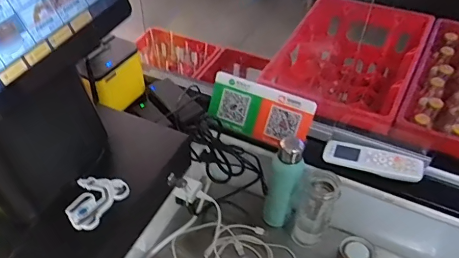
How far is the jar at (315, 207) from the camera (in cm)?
78.1
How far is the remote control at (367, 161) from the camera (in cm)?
72.5
